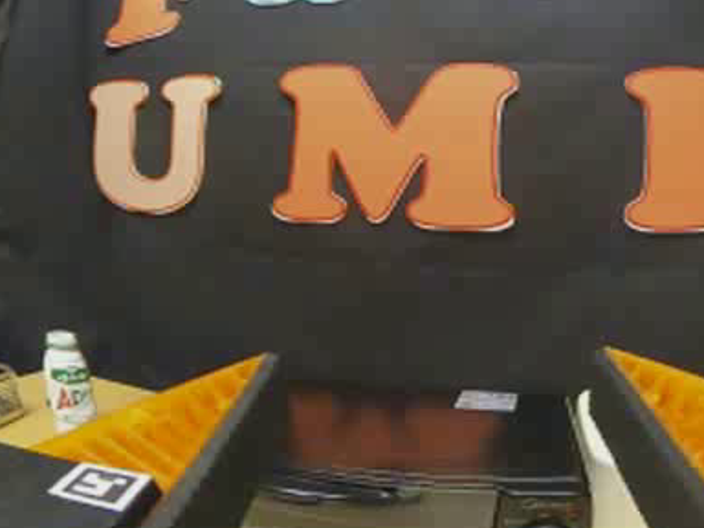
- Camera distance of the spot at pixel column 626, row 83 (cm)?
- The z-distance from the camera to the spot at pixel column 626, row 83 is 80.4 centimeters.
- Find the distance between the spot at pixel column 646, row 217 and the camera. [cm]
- From the viewpoint of this photo, the spot at pixel column 646, row 217 is 81.5 centimeters away.
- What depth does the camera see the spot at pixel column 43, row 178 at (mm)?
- The spot at pixel column 43, row 178 has a depth from the camera of 1218 millimeters.
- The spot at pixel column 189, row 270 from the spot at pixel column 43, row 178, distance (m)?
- As the crow flies, the spot at pixel column 189, row 270 to the spot at pixel column 43, row 178 is 0.470 meters.
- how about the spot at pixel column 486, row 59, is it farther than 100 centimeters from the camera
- No.
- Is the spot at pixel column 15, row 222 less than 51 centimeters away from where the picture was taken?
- No.
